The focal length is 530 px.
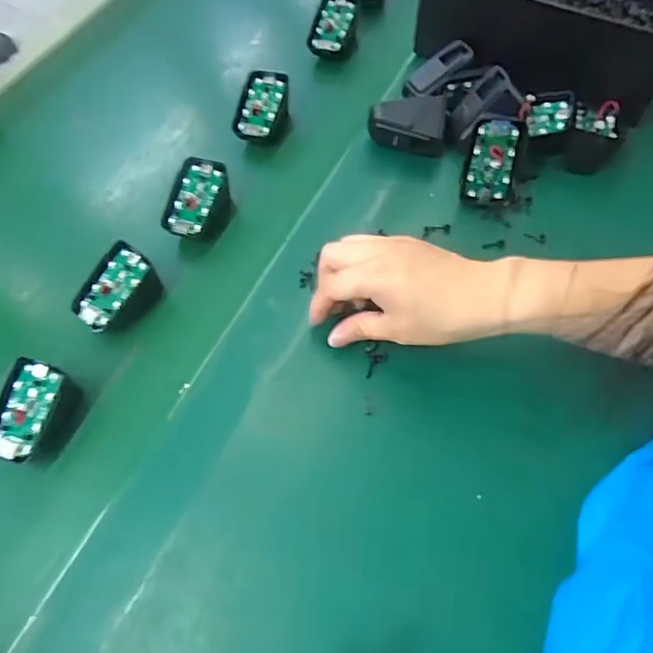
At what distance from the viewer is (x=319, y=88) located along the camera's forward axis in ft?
1.838

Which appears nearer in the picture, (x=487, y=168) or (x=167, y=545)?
(x=167, y=545)

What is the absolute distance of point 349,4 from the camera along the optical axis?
0.567 metres

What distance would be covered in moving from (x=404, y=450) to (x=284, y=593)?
115 millimetres

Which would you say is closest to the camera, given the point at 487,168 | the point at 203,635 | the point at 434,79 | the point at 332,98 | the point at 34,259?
the point at 203,635

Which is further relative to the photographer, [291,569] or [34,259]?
[34,259]

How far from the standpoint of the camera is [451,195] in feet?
1.523

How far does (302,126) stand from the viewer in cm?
56.1

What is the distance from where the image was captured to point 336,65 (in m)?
0.565

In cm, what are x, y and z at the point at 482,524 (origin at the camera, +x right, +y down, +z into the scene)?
(9.5, 12.1, 33.0)

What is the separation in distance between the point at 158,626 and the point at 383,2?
2.102 ft

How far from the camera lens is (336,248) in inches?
14.43

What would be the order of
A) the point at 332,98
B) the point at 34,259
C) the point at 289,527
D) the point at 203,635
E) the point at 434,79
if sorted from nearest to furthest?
the point at 203,635 < the point at 289,527 < the point at 434,79 < the point at 332,98 < the point at 34,259

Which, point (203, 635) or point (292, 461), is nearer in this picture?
point (203, 635)

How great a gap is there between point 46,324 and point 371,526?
70.5 cm

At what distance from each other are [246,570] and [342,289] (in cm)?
18.4

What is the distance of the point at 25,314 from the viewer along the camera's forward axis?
0.807 metres

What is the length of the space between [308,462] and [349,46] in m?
0.446

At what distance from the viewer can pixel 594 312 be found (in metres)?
0.307

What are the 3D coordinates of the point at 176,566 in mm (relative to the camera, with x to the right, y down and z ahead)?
(-93, 148, 326)

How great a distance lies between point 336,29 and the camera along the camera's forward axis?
1.846ft

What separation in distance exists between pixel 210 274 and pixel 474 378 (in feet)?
0.785

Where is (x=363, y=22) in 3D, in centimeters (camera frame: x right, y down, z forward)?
(4.1, -33.4, 57.8)
